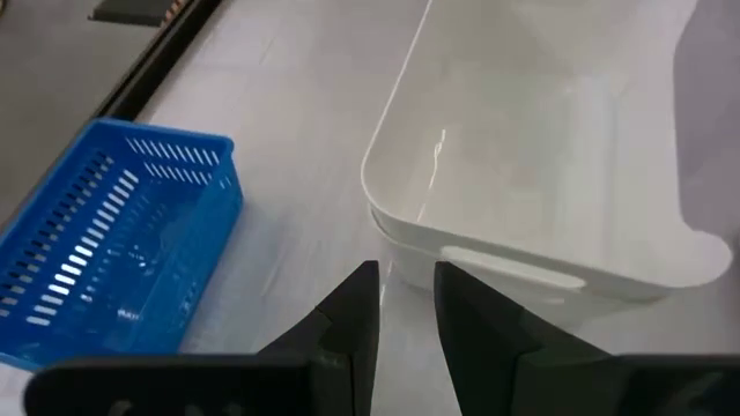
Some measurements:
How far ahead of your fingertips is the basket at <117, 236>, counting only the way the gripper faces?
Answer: 15.8cm
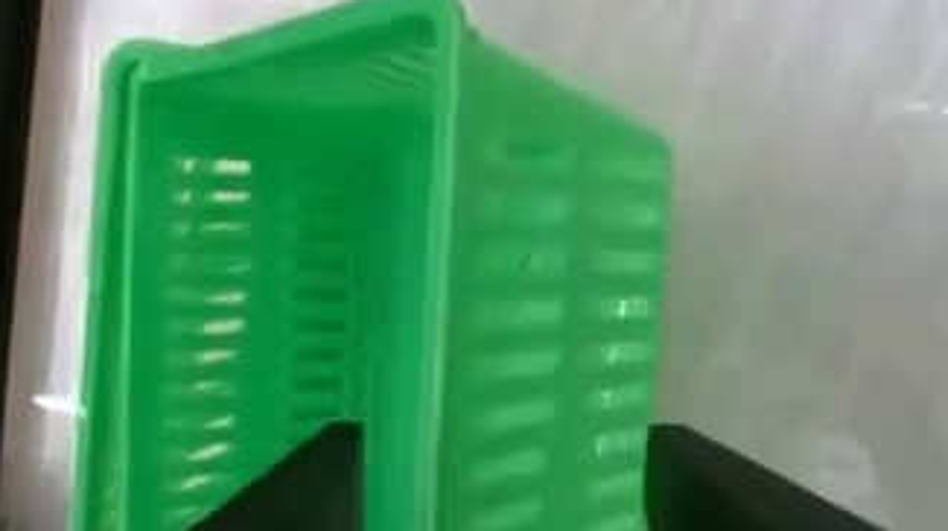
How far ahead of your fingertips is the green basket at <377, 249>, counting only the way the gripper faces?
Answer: 11.6cm
